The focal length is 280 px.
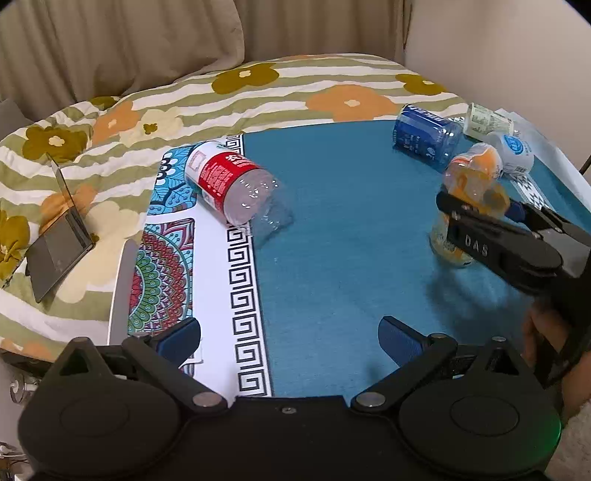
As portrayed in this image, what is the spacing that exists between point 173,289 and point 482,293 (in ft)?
1.02

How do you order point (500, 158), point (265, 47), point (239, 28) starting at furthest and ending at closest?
point (265, 47), point (239, 28), point (500, 158)

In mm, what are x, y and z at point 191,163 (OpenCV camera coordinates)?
(-115, -86, 287)

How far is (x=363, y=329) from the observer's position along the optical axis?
222mm

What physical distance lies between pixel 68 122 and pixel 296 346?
1395 mm

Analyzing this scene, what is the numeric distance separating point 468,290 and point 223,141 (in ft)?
1.25

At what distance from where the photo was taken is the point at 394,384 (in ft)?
0.21

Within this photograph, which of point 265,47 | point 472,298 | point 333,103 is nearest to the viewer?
point 472,298

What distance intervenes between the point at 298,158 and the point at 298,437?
34.7 cm

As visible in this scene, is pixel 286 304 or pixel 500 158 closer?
pixel 286 304

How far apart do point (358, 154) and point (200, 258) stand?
245 mm

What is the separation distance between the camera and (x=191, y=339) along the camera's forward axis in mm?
123

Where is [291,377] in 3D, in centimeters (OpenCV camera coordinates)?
(-0.3, 10.8, 20.1)

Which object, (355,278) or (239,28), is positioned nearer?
(355,278)

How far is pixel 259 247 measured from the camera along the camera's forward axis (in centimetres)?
27.7

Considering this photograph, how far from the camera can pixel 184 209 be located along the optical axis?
31.4 centimetres

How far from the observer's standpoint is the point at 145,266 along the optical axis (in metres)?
0.26

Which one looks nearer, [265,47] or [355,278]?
[355,278]

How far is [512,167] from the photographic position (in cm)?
30.9

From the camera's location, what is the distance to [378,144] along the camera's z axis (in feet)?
1.23

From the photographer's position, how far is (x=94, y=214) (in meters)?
0.59

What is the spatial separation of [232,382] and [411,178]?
0.31 m

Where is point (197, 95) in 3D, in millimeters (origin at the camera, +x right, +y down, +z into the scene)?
(-368, -556, 908)
